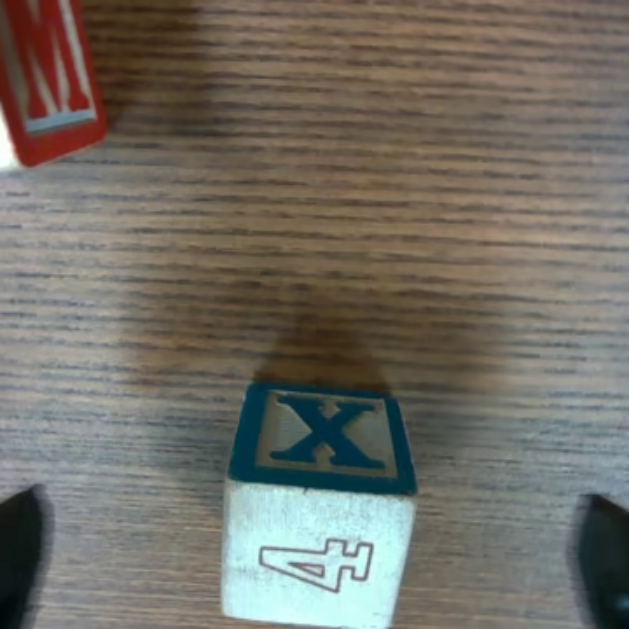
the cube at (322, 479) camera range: 87 mm
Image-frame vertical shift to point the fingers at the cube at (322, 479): up
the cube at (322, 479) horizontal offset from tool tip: right by 2 mm
